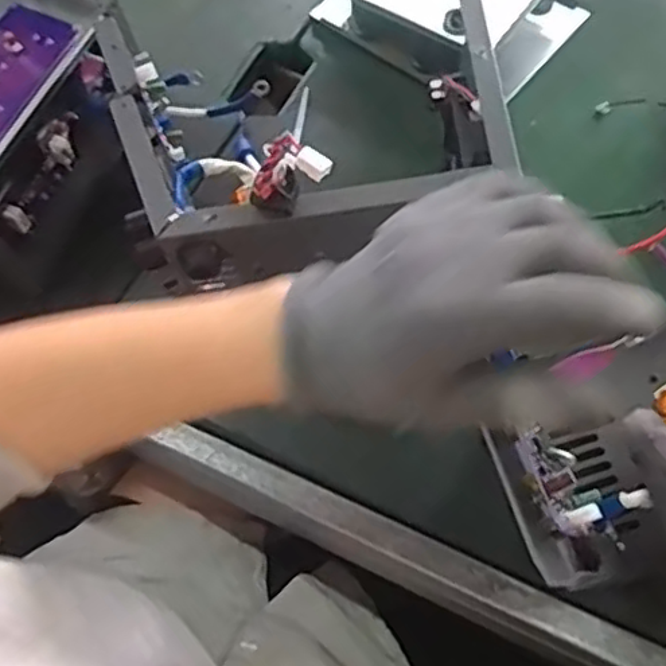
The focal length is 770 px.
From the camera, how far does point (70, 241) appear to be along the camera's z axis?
613 millimetres

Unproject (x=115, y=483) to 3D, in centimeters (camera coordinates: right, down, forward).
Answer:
(-19.1, 13.3, 68.1)

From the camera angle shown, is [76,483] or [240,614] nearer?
[240,614]

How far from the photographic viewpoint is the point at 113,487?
0.68 m

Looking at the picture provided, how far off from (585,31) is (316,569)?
1.707 feet

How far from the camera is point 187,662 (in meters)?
0.43

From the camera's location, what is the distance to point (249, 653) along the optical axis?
529mm

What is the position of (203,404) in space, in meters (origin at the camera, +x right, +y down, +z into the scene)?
(-0.062, 0.034, 0.369)

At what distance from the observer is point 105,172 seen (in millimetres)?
616

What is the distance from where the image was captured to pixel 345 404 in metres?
0.32

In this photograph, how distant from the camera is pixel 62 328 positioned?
37.9 centimetres

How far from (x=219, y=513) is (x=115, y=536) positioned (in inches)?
3.41

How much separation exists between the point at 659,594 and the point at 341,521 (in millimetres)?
200

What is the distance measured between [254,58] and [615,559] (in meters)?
0.51

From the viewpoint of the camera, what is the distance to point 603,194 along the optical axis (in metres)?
0.60

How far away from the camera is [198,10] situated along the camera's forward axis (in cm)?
72.9

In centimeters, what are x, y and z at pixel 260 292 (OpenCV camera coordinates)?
(-3.3, -1.8, 35.2)

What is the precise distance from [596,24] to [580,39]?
0.066ft

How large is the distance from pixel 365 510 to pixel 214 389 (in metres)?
0.19

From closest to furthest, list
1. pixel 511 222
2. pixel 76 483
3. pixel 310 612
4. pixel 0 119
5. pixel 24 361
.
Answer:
pixel 511 222, pixel 24 361, pixel 0 119, pixel 310 612, pixel 76 483

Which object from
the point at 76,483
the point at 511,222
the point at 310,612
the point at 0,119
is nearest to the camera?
the point at 511,222
